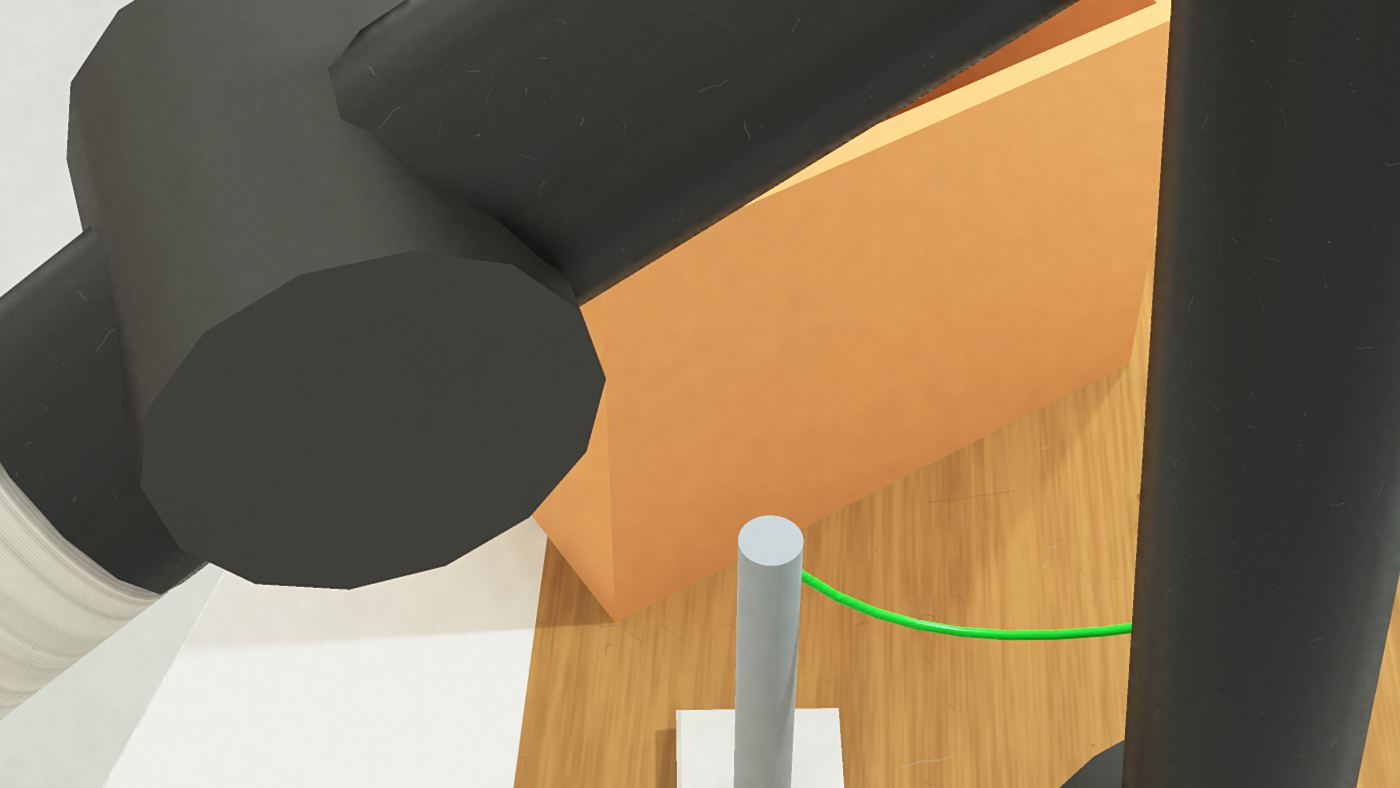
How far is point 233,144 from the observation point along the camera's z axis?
462 millimetres

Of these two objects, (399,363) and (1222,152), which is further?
(1222,152)

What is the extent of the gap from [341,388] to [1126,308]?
0.73 meters

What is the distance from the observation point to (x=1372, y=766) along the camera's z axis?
1009mm

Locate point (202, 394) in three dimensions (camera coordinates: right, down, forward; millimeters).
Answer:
(-94, 0, 447)

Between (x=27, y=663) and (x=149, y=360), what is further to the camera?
(x=27, y=663)

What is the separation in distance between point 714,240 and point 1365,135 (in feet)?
1.49

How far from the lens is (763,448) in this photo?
40.94 inches

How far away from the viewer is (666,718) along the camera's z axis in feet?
3.37

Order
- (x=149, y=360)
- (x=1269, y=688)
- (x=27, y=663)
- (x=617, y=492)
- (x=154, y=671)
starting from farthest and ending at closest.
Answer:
(x=154, y=671)
(x=617, y=492)
(x=1269, y=688)
(x=27, y=663)
(x=149, y=360)

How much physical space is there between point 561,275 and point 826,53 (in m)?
0.07

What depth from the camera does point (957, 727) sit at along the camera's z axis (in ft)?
3.35

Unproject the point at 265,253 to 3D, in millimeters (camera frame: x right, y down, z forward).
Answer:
(-81, -26, 441)

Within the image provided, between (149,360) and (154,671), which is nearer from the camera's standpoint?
(149,360)

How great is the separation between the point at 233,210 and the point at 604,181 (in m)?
0.07

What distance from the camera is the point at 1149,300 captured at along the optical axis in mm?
1204

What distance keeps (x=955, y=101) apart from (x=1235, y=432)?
41.5 centimetres

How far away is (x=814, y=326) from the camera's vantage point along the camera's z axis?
100.3 cm

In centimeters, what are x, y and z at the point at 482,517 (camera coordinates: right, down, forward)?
(-4.6, 2.6, 49.8)

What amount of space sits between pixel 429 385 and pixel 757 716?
0.47m

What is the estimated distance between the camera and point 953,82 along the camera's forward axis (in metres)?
1.19

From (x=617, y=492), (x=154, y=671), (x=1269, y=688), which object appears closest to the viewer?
(x=1269, y=688)

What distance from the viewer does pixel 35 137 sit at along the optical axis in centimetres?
230.1
